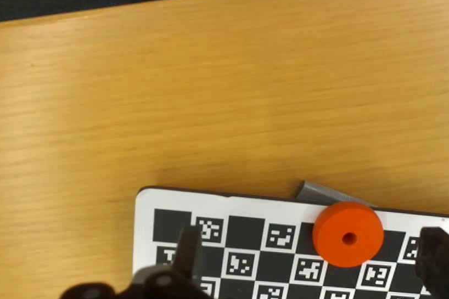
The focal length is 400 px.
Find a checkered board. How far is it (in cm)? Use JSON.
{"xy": [261, 269], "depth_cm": 23.3}
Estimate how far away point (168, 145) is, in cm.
22.7
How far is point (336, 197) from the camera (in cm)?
23.2
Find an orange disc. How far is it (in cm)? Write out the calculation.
Pixel: (349, 232)
Endpoints: (312, 234), (383, 234)
Size in pixels = 383 - 312 = 71 px
Real size ≈ 3.8 cm
Depth = focal length × real size / size in pixels = 400 × 3.8 / 71 = 21.4 cm
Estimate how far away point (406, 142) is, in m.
0.23
